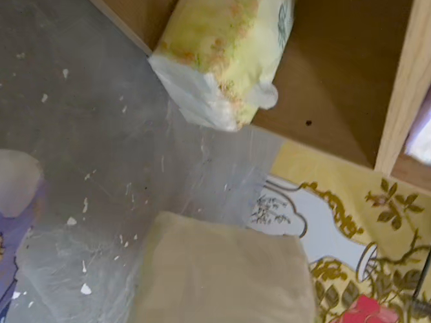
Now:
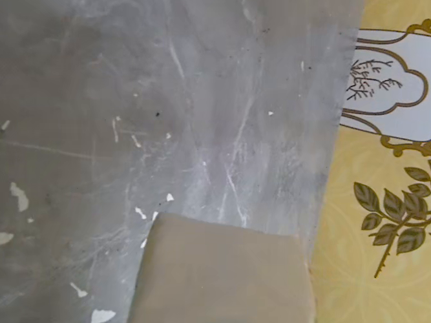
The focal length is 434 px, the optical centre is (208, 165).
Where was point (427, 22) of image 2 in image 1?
[314, 184]
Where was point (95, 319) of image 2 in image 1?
[82, 290]
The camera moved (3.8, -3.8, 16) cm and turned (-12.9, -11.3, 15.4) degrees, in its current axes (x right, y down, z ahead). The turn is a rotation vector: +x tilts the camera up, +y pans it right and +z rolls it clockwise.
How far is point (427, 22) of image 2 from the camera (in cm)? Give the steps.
In image 1: (314, 184)
Lens distortion: small, but non-square pixels can throw off triangulation
Depth by eye ≈ 54.6 cm
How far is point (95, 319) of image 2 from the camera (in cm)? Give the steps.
In image 1: (82, 290)
Lens distortion: small, but non-square pixels can throw off triangulation
Depth by eye ≈ 18.9 cm
